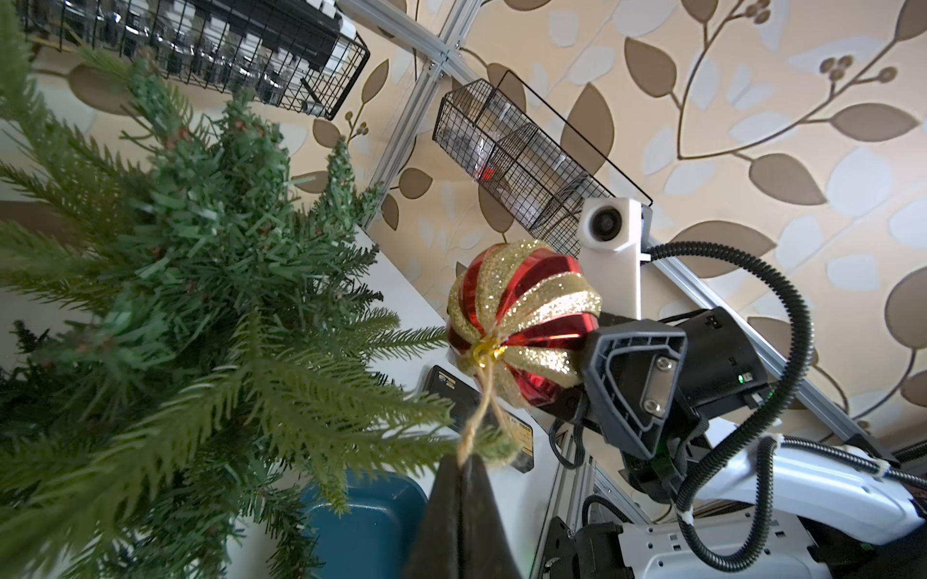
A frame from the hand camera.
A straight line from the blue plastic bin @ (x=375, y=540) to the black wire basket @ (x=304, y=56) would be 507 mm long.
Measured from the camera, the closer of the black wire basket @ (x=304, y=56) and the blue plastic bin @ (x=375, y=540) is the black wire basket.
